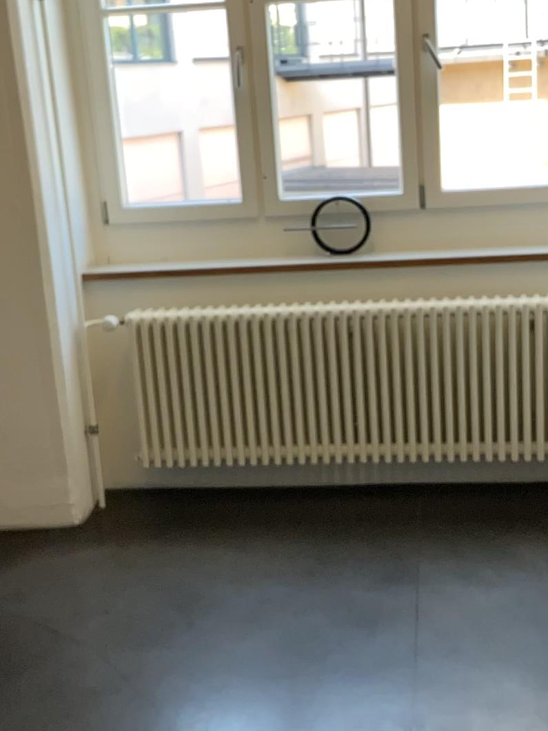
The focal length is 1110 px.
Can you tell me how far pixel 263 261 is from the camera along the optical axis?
414 cm

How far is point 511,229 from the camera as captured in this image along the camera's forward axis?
407 centimetres

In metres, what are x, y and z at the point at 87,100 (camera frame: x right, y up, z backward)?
(-0.70, 1.00, -4.15)

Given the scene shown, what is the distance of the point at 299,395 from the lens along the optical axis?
4.07 m

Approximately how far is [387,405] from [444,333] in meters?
0.34

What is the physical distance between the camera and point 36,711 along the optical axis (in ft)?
9.48

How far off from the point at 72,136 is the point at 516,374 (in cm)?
187

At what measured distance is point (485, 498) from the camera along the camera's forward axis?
159 inches

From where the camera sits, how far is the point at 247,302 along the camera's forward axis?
4.15 meters

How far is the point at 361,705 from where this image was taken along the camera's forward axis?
9.20 ft

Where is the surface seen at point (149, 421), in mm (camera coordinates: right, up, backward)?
(-467, -209, -4195)

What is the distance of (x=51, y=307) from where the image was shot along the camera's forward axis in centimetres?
391

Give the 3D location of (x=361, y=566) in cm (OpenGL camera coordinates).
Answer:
(28, -65, -358)

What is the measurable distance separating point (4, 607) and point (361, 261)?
173 centimetres

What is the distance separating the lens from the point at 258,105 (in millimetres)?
4109
